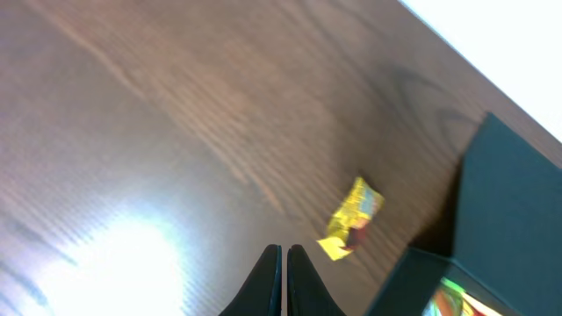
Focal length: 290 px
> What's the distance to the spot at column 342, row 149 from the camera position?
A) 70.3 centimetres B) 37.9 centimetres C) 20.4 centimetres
B) 37.9 centimetres
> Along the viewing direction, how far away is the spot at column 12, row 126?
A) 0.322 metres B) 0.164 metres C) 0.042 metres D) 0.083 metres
A) 0.322 metres
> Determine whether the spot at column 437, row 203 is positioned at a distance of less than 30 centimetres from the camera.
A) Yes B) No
B) No
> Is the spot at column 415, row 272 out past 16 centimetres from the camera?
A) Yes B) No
A) Yes
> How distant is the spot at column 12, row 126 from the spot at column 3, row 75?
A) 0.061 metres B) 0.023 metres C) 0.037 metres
A) 0.061 metres
